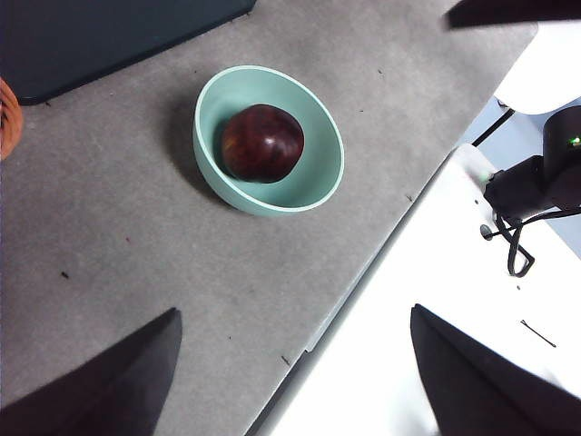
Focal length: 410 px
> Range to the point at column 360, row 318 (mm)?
about 349 mm
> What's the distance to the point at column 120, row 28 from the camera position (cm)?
about 33.0 cm
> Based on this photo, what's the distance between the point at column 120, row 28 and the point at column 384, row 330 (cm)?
about 33.0 cm
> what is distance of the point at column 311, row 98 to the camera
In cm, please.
about 33.8 cm
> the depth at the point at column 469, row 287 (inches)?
about 16.8 in
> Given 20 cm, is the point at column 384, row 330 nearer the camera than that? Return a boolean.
false
